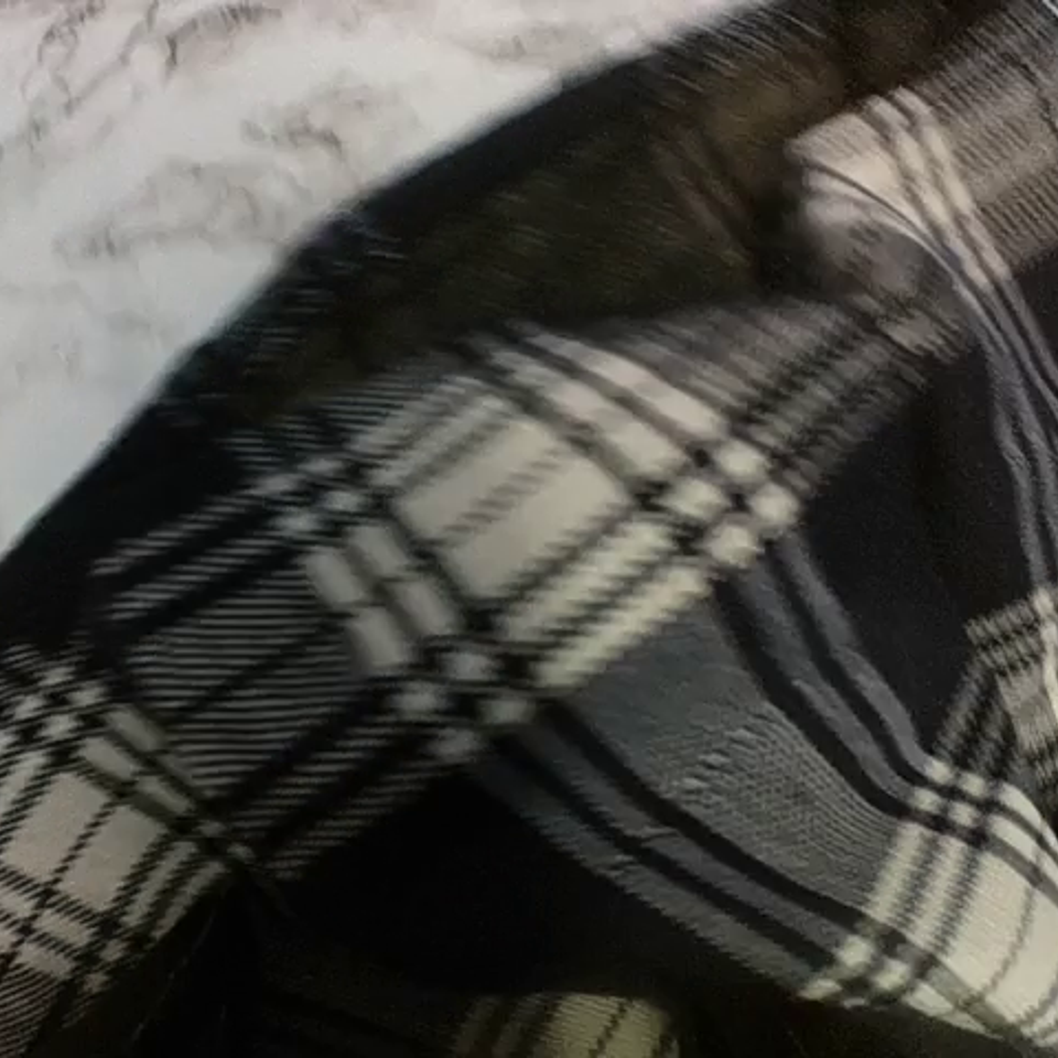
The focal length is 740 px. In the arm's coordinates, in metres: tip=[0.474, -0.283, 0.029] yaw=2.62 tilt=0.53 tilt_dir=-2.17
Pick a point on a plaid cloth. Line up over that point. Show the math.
Plaid cloth: at (294, 726)
Going straight down, the gripper lands at: (457, 913)
Gap right in the image: about -0.024 m
Gap up in the image: about 0.028 m
Image right, in the arm's axes = (cos(yaw), sin(yaw)) = (cos(2.62), sin(2.62)) = (-0.867, 0.498)
Image up, in the arm's axes = (-sin(yaw), cos(yaw)) = (-0.498, -0.867)
Move = gap right * image right + gap up * image up = -0.024 * (-0.867, 0.498) + 0.028 * (-0.498, -0.867) = (0.007, -0.036) m
Target = tip + move = (0.474, -0.283) + (0.007, -0.036) = (0.481, -0.319) m
Distance to move = sqrt(0.007^2 + (-0.036)^2) = 0.037 m
Lined up to begin with (within 0.02 m)? 0.037 >= 0.02, so no
